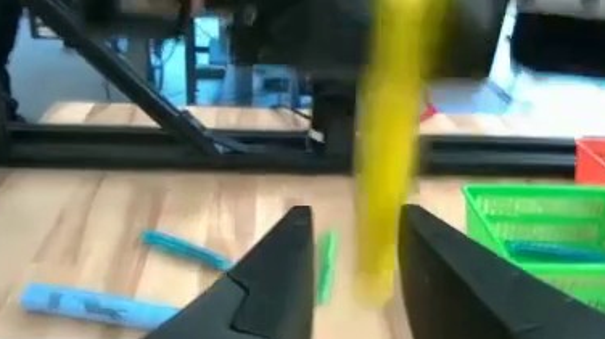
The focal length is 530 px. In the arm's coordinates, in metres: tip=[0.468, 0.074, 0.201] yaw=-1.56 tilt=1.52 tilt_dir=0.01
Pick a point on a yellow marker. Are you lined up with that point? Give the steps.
Yellow marker: at (404, 12)
Going straight down, the gripper lands at: (365, 232)
Offset right in the picture ≈ 0.004 m
Offset up in the picture ≈ 0.001 m
Picture right, in the arm's axes = (cos(yaw), sin(yaw)) = (cos(-1.56), sin(-1.56)) = (0.011, -1.000)
Picture up, in the arm's axes = (-sin(yaw), cos(yaw)) = (1.000, 0.011)
Move = offset right * picture right + offset up * picture up = 0.004 * (0.011, -1.000) + 0.001 * (1.000, 0.011) = (0.001, -0.004) m
Goal = tip + move = (0.468, 0.074) + (0.001, -0.004) = (0.469, 0.070) m
Length of the move = sqrt(0.001^2 + (-0.004)^2) = 0.004 m
Lined up (within 0.02 m)? 0.004 < 0.02, so yes
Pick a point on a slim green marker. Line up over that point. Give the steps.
Slim green marker: at (329, 238)
Going straight down, the gripper lands at: (365, 232)
Offset right in the picture ≈ 0.005 m, ignoring height (the point only appears left of the landing spot because of the viewpoint)
Offset up in the picture ≈ 0.297 m
Picture right, in the arm's axes = (cos(yaw), sin(yaw)) = (cos(-1.56), sin(-1.56)) = (0.011, -1.000)
Picture up, in the arm's axes = (-sin(yaw), cos(yaw)) = (1.000, 0.011)
Move = offset right * picture right + offset up * picture up = 0.005 * (0.011, -1.000) + 0.297 * (1.000, 0.011) = (0.297, -0.002) m
Goal = tip + move = (0.468, 0.074) + (0.297, -0.002) = (0.765, 0.072) m
Length of the move = sqrt(0.297^2 + (-0.002)^2) = 0.297 m
Already lined up (within 0.02 m)? 0.297 >= 0.02, so no
